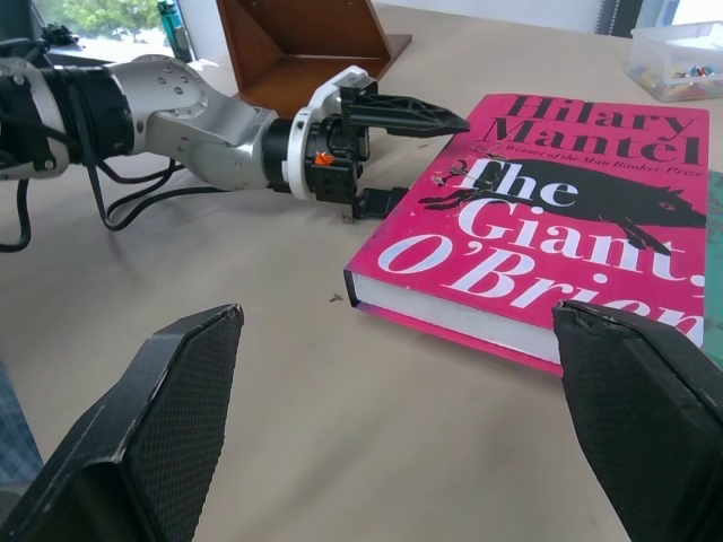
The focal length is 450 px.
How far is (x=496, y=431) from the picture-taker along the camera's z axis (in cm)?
20.6

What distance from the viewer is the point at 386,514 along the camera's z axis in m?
0.187

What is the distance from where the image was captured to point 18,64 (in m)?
0.251

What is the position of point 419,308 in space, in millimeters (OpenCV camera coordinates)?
(32, 18, 218)

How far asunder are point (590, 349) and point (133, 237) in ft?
1.160

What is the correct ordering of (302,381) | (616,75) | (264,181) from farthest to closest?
1. (616,75)
2. (264,181)
3. (302,381)

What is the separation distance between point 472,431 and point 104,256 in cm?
29.6

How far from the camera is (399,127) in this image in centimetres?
27.8

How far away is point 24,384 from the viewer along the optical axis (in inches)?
10.39

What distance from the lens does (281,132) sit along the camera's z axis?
307 millimetres

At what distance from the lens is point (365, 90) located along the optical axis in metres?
0.304

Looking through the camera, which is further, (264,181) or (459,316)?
(264,181)

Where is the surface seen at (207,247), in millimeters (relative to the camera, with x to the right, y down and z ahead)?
(-111, -18, 336)

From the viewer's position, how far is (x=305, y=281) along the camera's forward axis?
296 millimetres

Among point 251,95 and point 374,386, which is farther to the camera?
point 251,95

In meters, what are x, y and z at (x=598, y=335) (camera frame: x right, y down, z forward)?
(0.045, 0.012, 0.082)

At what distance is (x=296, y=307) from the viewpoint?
0.280 m

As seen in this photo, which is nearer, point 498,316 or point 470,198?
point 498,316

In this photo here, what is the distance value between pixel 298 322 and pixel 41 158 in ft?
0.605

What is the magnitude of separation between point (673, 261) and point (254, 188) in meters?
0.260

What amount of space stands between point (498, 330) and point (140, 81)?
0.269 m

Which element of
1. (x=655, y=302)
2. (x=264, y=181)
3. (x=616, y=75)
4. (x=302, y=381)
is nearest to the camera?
(x=655, y=302)
